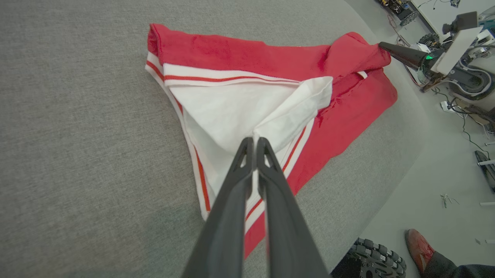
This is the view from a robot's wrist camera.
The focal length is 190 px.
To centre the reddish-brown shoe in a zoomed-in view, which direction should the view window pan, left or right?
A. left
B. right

B.

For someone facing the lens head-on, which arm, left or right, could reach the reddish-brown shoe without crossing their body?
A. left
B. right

A.

